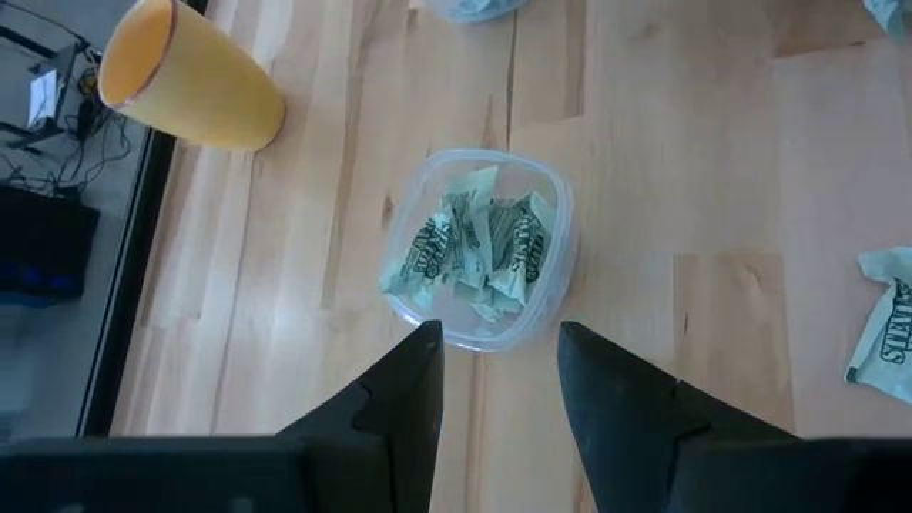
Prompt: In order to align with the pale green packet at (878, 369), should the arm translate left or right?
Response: right

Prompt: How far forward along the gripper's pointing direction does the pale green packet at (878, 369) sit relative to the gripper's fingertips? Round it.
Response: approx. 2 inches

